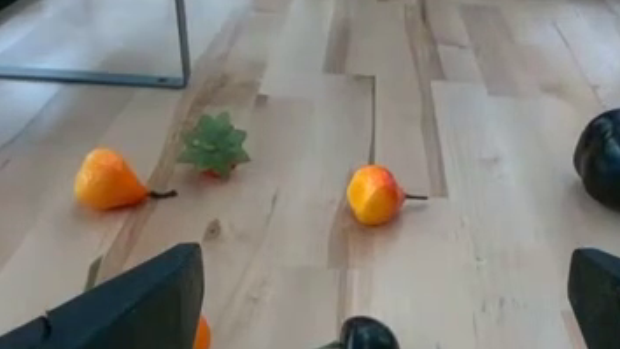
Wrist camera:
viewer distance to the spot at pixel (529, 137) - 371 mm.
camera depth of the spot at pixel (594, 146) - 311 mm.
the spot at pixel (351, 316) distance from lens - 250 mm.
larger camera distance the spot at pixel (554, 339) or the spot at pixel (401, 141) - The spot at pixel (401, 141).
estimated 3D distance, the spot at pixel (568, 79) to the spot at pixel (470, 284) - 264 mm.
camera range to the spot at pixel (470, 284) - 262 mm.
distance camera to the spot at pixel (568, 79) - 448 mm.
